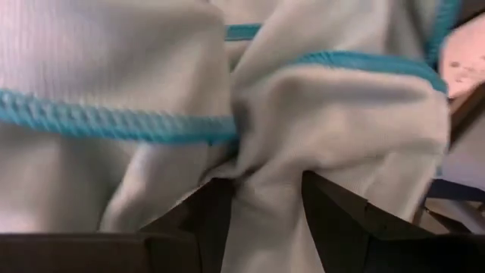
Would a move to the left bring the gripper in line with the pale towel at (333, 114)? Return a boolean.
false
